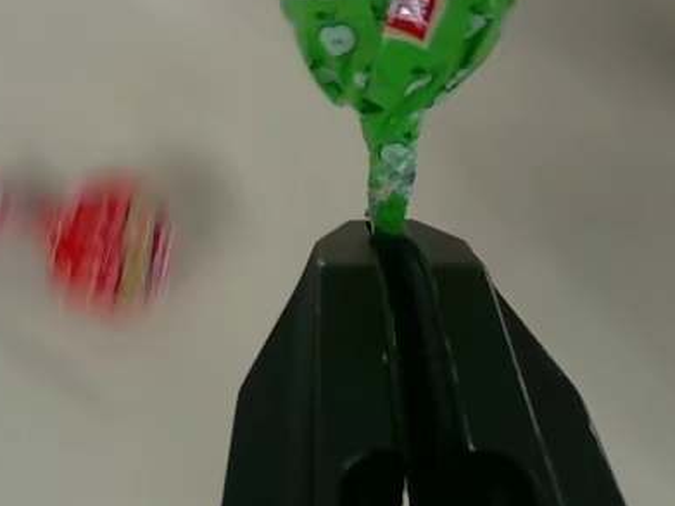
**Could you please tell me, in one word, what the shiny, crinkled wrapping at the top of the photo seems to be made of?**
Plastic

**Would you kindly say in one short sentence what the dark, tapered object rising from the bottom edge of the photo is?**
It is the gripper, with its dark jaws.

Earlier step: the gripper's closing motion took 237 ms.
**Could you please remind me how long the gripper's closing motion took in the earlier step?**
It took 237 ms.

**Estimate how far the blurred red lollipop at (x=107, y=244) lies from point (x=23, y=178) in the physical scene.**
3.7 cm

**Distance from point (x=327, y=327) to point (x=187, y=230)?**
13.1 cm

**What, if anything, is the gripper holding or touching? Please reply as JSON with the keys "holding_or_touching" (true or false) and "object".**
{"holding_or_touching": true, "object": "green wrapped candy"}

**what's the real distance point (x=6, y=164) to point (x=446, y=35)**
14.9 cm

